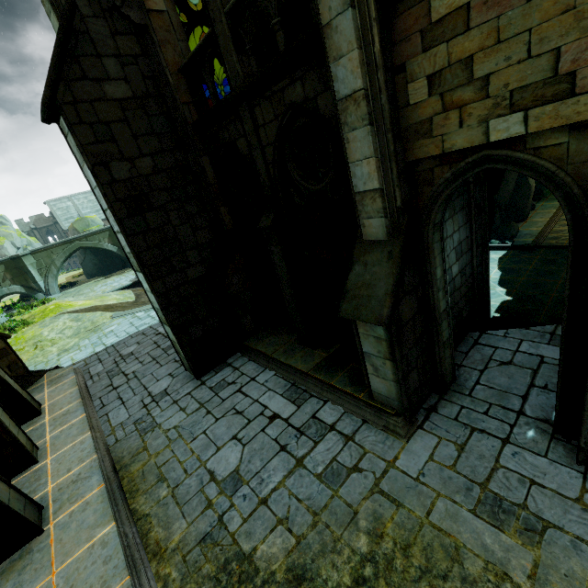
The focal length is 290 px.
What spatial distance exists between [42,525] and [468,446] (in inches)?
311

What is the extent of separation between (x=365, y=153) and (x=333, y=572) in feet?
19.2

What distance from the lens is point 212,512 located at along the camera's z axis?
5.16 meters

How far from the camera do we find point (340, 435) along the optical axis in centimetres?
587

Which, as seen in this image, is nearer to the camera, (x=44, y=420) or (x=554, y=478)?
(x=554, y=478)

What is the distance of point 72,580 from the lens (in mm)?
4508

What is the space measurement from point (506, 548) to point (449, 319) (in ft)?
11.1

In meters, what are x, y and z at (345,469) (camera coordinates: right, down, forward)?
(0.92, 3.09, 5.20)

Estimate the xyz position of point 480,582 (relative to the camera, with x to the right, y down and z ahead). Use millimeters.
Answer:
(2206, 3426, 3486)

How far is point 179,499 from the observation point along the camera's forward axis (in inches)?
219

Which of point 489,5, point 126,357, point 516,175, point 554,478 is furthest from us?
point 516,175

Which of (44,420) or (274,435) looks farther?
(44,420)

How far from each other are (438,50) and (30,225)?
73982mm

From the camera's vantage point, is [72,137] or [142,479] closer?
[142,479]

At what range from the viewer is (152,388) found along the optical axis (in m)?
9.37

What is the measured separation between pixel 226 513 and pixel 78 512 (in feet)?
9.79

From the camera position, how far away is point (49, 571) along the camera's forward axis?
4719 mm

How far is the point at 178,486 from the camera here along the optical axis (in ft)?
19.1

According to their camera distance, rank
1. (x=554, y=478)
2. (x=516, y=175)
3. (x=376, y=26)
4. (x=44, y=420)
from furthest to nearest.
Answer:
(x=516, y=175)
(x=44, y=420)
(x=554, y=478)
(x=376, y=26)

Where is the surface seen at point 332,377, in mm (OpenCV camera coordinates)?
(912, 1989, 7031)

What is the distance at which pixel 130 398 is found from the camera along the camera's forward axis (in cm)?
917

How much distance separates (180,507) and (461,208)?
8.23 m

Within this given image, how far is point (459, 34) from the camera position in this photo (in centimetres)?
338
